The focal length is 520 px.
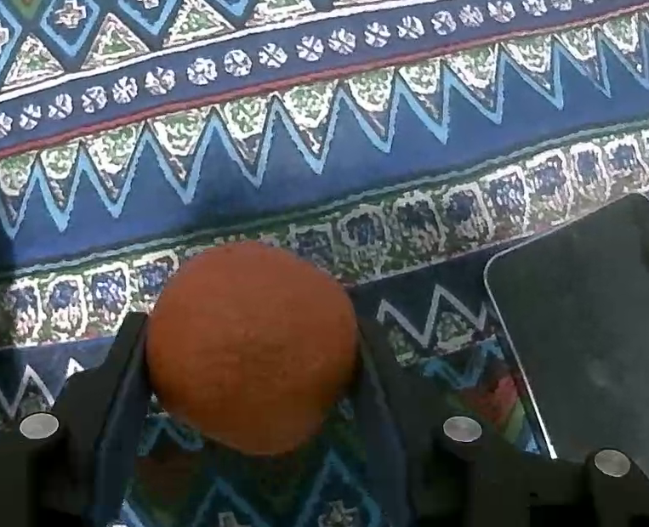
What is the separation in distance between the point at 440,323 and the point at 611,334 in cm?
5.8

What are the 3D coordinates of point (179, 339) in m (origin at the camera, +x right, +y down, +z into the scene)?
(-0.026, 0.014, 0.094)

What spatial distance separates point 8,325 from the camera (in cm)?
16.5

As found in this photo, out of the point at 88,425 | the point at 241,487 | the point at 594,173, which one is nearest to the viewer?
the point at 88,425

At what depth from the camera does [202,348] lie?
93 millimetres

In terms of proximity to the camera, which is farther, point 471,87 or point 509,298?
point 471,87

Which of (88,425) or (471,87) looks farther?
(471,87)

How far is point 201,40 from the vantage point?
187mm

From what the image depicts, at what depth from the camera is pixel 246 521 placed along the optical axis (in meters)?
0.149

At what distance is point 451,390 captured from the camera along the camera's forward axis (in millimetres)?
161

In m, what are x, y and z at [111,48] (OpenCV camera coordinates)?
(-0.084, -0.085, 0.184)

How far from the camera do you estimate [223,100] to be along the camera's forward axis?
0.609 feet

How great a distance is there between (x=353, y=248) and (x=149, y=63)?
0.348ft

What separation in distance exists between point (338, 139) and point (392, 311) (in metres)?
0.064

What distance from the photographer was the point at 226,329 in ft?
0.302

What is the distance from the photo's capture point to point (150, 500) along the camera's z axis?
0.494ft

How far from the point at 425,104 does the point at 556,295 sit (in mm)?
84

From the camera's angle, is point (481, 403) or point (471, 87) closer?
point (481, 403)

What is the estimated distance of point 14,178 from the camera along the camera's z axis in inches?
6.97

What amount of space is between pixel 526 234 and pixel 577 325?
0.037m

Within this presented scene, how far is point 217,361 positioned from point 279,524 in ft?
0.281

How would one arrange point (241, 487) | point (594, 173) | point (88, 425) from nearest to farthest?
1. point (88, 425)
2. point (241, 487)
3. point (594, 173)

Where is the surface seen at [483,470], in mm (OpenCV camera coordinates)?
(24, 31, 72)
